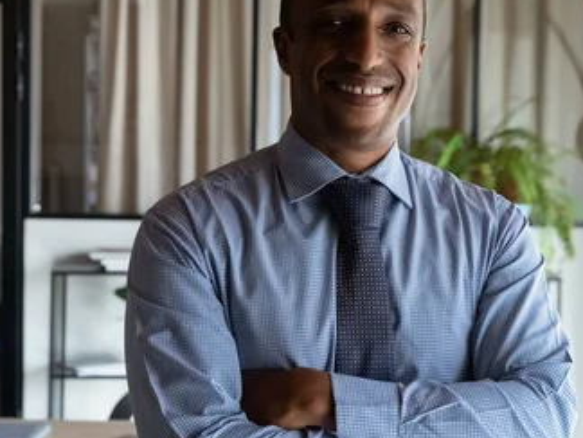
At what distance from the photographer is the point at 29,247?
586 centimetres

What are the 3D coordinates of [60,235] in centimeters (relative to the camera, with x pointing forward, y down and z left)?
(585, 8, 113)

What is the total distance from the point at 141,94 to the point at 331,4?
4.27 meters

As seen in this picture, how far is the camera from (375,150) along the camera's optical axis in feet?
5.67

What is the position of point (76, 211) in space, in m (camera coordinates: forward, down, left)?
(5.90, -0.04, 1.06)

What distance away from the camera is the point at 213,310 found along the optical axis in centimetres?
164

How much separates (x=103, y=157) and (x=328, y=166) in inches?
168

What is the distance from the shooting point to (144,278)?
1680 millimetres

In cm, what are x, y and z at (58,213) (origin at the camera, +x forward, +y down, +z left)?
(587, -3, 114)

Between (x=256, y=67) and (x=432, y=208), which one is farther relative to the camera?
(x=256, y=67)

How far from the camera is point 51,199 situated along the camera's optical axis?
19.4 feet

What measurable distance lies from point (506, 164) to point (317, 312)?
3.65 m

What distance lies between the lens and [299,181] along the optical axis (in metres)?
1.72

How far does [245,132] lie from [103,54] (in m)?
0.79

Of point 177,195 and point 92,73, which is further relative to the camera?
point 92,73

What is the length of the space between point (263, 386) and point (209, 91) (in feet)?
14.1

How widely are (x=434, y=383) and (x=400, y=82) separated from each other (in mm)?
425

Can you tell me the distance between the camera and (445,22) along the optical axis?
5741 mm

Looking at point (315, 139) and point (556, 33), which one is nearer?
point (315, 139)

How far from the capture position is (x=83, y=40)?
588 cm

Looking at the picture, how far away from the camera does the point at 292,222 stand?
5.59 ft
